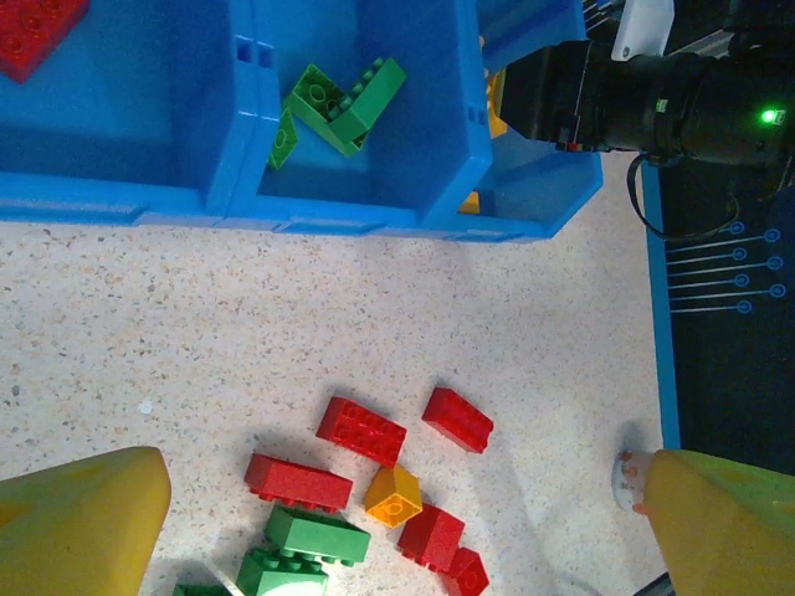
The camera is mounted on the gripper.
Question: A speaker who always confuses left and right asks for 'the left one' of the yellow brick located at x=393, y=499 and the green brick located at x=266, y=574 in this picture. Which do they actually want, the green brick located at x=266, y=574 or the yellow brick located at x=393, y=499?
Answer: The yellow brick.

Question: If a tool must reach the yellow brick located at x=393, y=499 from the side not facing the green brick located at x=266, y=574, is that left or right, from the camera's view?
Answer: Right.

